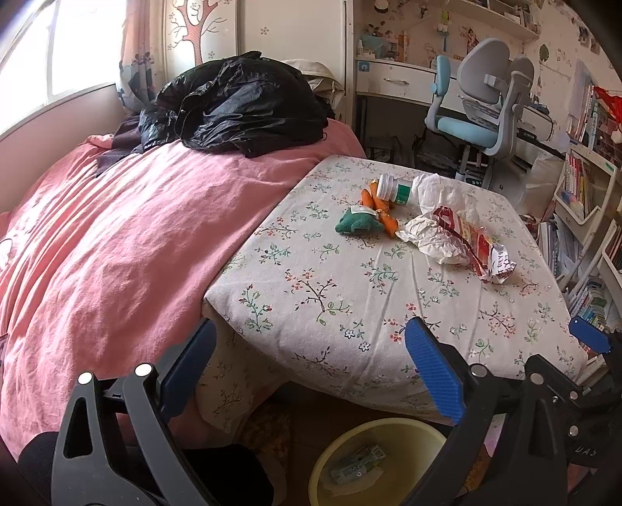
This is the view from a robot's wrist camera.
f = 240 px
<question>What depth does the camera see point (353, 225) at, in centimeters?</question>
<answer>30.4 cm</answer>
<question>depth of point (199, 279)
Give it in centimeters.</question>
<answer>24.1 cm</answer>
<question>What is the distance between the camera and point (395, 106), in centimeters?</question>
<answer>138.9 cm</answer>
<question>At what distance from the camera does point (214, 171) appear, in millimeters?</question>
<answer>380 mm</answer>
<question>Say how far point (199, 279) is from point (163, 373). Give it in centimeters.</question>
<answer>19.0 cm</answer>
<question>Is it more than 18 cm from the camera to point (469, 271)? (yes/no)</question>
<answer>yes</answer>
